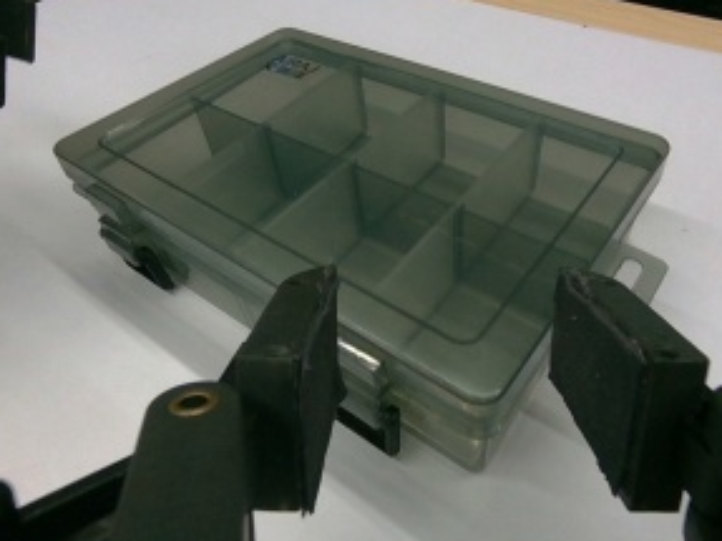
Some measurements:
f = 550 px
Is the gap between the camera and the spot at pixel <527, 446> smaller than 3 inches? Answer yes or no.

no

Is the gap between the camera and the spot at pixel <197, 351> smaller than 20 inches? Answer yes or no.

yes

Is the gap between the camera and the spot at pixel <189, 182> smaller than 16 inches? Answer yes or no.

yes

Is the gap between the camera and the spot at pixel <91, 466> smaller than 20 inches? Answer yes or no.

yes

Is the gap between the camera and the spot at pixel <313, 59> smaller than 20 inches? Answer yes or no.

yes

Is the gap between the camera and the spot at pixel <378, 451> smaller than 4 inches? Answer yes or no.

no

